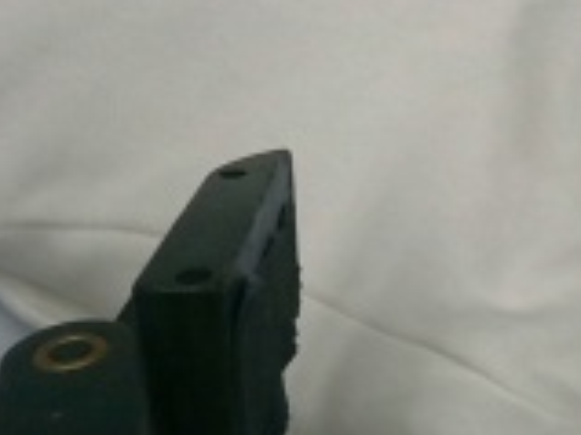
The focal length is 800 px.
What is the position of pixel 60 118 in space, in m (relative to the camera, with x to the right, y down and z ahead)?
(-0.045, -0.019, 0.167)

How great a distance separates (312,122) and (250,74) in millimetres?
17

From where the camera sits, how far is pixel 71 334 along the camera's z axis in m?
0.080

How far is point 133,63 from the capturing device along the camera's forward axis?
0.576ft

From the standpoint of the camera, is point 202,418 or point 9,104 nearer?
point 202,418

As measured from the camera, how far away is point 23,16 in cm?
17.5

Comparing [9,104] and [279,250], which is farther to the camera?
[9,104]

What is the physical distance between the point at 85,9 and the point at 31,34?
0.042ft

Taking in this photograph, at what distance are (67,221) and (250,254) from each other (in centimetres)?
8.3

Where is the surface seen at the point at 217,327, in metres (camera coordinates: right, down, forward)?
(-0.007, 0.010, 0.076)

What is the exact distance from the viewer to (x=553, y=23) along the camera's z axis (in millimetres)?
204

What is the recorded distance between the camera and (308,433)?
14.9 cm

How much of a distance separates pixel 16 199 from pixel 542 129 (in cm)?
11.8

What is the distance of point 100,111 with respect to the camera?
0.169 metres

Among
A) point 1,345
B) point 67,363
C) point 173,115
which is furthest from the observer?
point 173,115

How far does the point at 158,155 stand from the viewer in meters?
0.168

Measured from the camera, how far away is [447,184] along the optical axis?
0.178 m

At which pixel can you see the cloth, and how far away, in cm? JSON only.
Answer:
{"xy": [407, 78], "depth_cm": 18.7}
